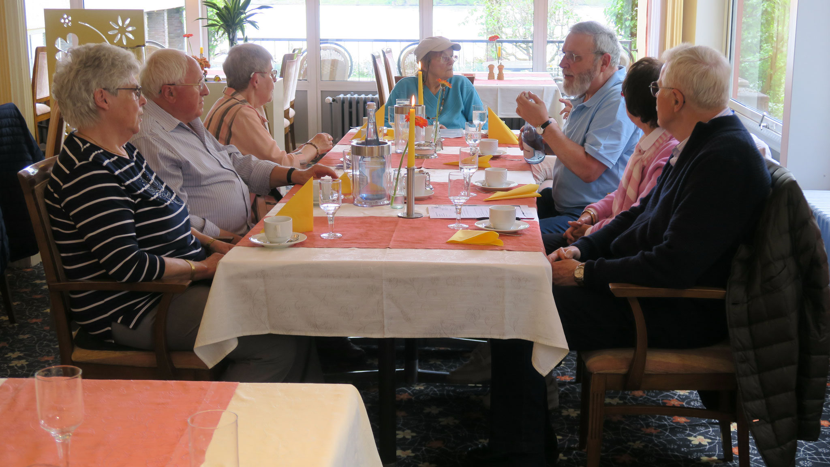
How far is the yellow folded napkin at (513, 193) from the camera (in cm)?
223.0
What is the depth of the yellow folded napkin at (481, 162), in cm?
276.8
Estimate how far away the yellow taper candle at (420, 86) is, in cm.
269.6
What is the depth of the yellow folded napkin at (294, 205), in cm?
182.6
